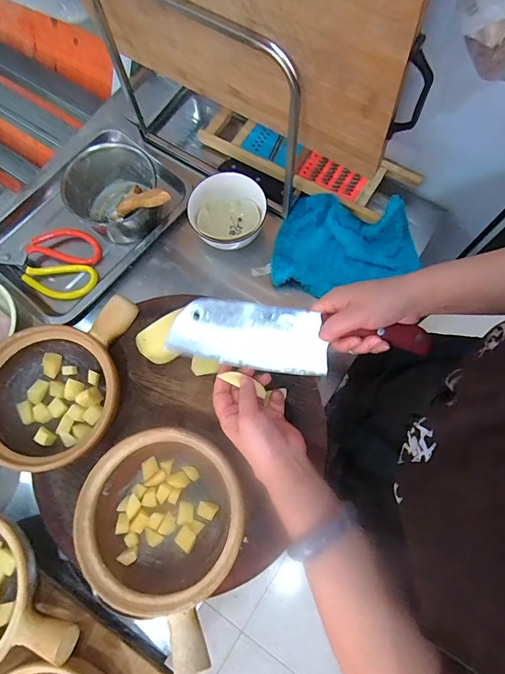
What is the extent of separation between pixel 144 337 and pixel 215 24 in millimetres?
344

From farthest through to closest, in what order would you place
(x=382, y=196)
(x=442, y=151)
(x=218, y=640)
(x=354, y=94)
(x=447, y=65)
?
(x=218, y=640), (x=382, y=196), (x=442, y=151), (x=447, y=65), (x=354, y=94)

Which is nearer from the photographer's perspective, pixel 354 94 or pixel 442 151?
pixel 354 94

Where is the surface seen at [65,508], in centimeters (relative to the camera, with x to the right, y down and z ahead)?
(-22.5, 20.6, 47.4)

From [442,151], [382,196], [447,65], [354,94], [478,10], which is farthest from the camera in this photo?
[382,196]

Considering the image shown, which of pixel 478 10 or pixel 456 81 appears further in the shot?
pixel 456 81

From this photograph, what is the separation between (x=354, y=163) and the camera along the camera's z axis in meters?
0.50

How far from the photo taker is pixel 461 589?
0.20 m

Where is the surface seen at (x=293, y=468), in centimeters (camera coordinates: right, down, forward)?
(3.9, 12.5, 37.2)

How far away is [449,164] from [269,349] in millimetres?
392

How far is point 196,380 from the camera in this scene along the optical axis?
0.51 m

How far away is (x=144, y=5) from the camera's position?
44.4 centimetres

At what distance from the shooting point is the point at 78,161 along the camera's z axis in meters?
0.57

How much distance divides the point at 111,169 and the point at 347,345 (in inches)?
18.24

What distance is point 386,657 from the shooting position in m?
0.29

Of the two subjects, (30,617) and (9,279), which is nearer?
(30,617)

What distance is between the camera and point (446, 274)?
38.2cm

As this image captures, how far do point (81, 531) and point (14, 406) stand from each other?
0.589 ft

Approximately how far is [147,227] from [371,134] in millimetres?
361

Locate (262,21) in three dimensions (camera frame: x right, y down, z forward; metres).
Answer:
(0.009, -0.293, 0.365)

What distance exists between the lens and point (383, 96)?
365 millimetres

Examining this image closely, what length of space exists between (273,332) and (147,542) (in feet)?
0.92

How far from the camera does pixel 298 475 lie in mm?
369
